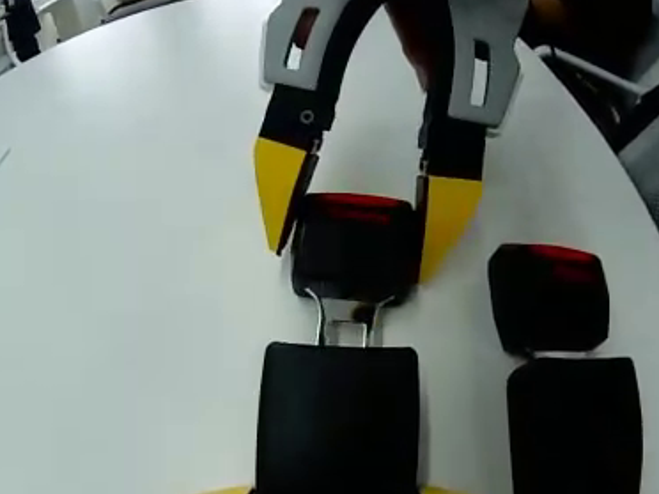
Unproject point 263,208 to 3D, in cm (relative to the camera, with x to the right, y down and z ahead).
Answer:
(-2.7, -1.6, 15.1)

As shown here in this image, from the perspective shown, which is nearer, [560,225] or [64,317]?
[64,317]

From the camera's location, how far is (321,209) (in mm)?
153

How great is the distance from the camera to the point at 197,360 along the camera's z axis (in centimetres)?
14.0

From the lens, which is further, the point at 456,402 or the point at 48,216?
the point at 48,216

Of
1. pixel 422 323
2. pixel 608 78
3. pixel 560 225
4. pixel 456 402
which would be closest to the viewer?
pixel 456 402

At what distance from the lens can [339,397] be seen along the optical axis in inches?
3.85

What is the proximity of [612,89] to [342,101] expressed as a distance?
31.56 inches

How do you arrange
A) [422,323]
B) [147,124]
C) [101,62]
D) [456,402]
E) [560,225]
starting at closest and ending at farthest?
1. [456,402]
2. [422,323]
3. [560,225]
4. [147,124]
5. [101,62]

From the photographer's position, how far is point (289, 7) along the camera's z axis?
0.413 feet

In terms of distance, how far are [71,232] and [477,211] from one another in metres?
0.232

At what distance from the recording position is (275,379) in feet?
0.330

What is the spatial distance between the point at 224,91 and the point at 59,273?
0.595 feet

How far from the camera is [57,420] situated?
120 mm

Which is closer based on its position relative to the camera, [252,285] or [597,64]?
[252,285]

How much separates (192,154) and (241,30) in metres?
0.235

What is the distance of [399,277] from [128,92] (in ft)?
0.988

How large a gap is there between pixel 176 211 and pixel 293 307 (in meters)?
0.089

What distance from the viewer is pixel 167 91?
0.281 meters

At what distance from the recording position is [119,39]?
0.416 metres

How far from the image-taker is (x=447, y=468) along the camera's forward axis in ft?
0.370

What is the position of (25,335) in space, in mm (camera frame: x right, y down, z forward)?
(-161, 39, 146)

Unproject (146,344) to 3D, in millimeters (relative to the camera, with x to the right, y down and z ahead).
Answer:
(-79, 40, 143)
